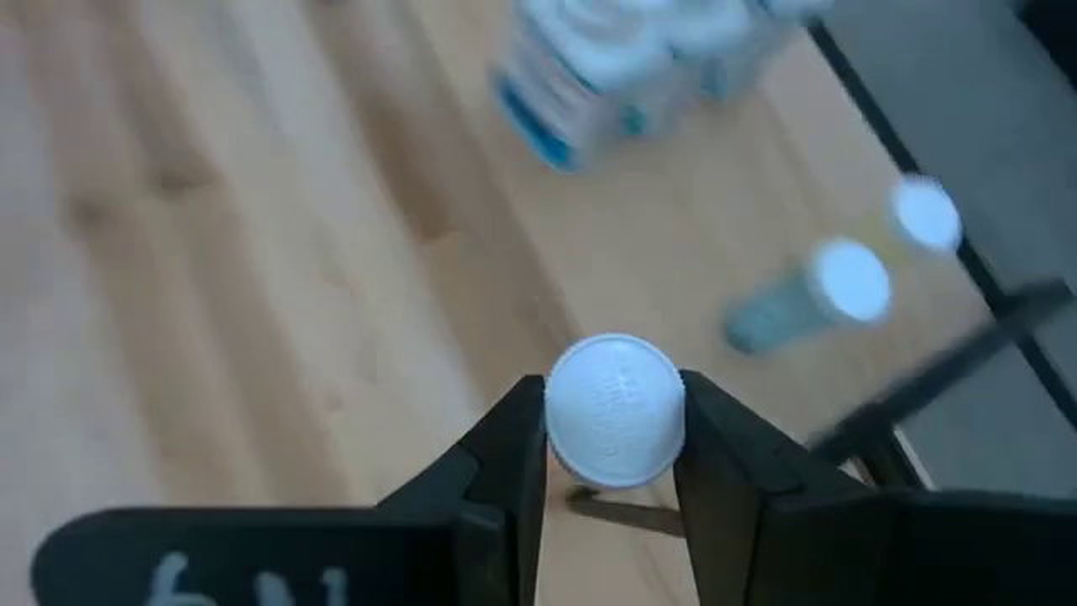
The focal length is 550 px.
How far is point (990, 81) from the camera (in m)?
1.748
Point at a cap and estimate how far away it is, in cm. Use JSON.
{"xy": [615, 388], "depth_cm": 9.7}
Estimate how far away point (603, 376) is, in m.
0.098
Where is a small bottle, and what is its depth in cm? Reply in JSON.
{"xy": [832, 295], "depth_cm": 23.3}
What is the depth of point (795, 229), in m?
0.410
